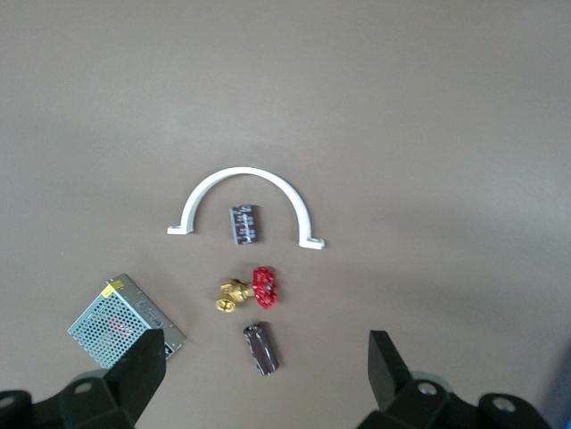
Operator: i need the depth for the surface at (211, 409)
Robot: Around 0.492 meters.
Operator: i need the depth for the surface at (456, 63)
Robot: Around 0.392 meters.
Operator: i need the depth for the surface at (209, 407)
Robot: Around 0.492 meters.
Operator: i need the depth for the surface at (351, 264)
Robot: Around 0.437 meters.
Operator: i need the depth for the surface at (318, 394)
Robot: Around 0.465 meters.
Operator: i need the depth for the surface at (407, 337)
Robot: Around 0.438 meters.
